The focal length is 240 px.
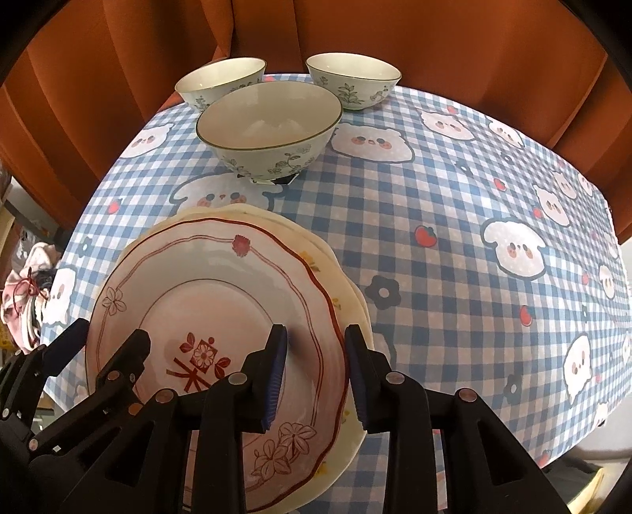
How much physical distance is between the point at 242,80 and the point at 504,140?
46.0 cm

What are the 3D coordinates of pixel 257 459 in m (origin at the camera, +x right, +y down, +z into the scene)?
(-0.028, 0.091, 0.090)

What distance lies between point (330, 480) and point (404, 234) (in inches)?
7.82

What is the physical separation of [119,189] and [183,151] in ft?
0.333

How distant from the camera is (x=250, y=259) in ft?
0.458

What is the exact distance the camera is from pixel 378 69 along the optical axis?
258mm

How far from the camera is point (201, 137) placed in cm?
15.8

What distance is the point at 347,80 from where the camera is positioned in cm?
21.7

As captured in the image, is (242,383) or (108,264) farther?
(108,264)

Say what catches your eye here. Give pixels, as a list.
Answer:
- orange curtain [474,48]

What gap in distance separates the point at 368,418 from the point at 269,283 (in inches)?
3.60

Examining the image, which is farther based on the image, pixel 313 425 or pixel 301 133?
pixel 301 133

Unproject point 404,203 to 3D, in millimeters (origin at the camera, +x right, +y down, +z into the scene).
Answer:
(89, -67, 224)

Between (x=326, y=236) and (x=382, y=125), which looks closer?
(x=326, y=236)

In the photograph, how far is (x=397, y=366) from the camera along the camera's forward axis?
0.164 metres

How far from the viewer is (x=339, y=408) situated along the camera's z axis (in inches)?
4.01

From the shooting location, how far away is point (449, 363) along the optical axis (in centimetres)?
16.5

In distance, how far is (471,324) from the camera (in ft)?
0.580
